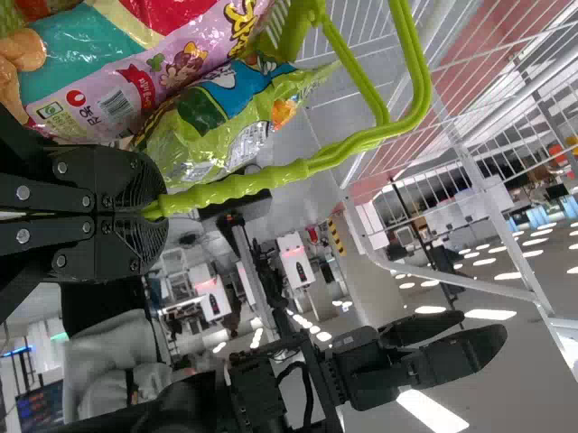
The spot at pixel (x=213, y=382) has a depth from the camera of 0.35 meters.
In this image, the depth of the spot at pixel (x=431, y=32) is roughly 0.27 meters.
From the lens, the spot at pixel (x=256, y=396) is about 0.34 meters away.
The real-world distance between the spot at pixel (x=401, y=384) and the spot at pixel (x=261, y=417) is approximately 0.14 meters.
